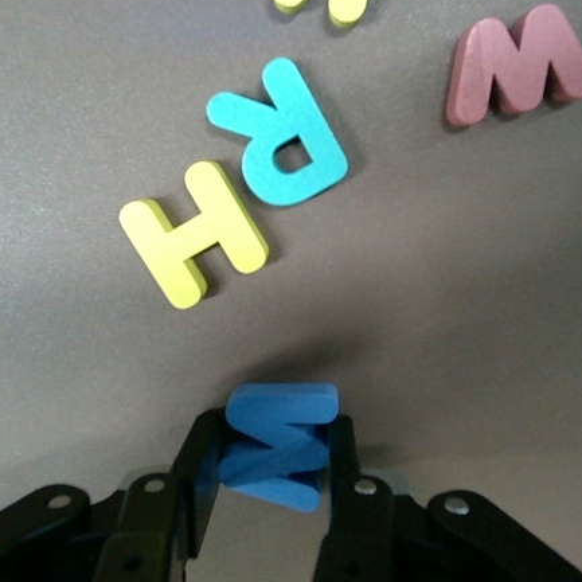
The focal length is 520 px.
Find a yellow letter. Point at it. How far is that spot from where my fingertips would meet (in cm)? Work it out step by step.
Where the fingertips would meet: at (272, 462), depth ≈ 16.4 cm
Yellow letter: at (168, 249), depth ≈ 13.7 cm
Forward = object depth − fingertip depth = 13.7 − 16.4 = -2.7 cm
Right of the fingertips ≈ -2.6 cm
Down from the fingertips ≈ -6.6 cm
Total distance = √(forward² + right² + down²) = √((-2.7)² + (-2.6)² + (-6.6)²) = 7.6 cm
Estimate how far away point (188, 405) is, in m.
0.154
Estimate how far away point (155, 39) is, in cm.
13.3
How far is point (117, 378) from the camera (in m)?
0.152
